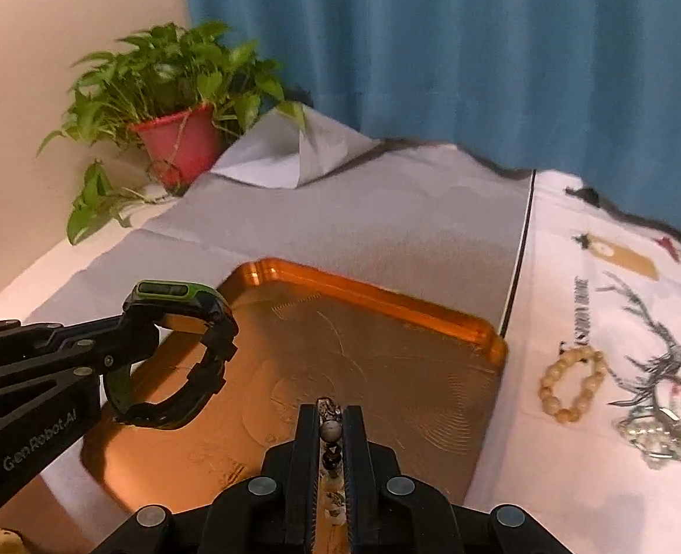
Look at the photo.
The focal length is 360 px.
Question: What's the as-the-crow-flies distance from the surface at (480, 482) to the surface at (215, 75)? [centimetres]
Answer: ~50.6 centimetres.

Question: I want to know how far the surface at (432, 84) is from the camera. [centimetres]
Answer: ~54.1 centimetres.

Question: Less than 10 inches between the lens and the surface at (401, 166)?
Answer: No.

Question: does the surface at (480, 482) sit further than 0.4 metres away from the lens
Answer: No.

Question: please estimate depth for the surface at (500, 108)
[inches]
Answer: ~18.5 inches.

